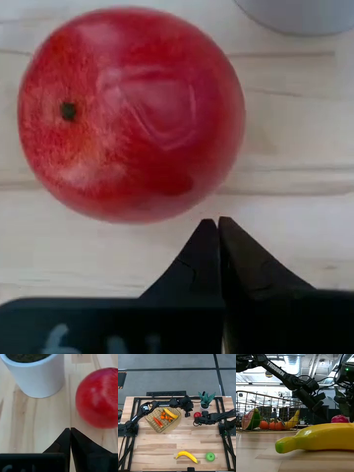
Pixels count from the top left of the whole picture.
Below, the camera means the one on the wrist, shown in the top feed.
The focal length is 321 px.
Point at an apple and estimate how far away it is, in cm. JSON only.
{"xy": [132, 113], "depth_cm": 9.1}
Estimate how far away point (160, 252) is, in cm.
15.7
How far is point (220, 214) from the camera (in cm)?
15.5
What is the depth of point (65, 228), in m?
0.17
